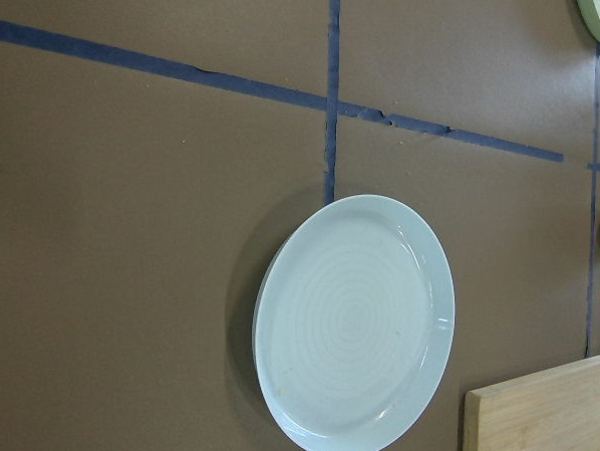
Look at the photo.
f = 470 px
What's the camera's distance to point 163,82, in m? 0.268 metres
For this image, is the camera closer to point 489,66 or not, when compared with point 218,26? no
Determine whether point 352,226 is positioned farther from the camera than point 458,88. no
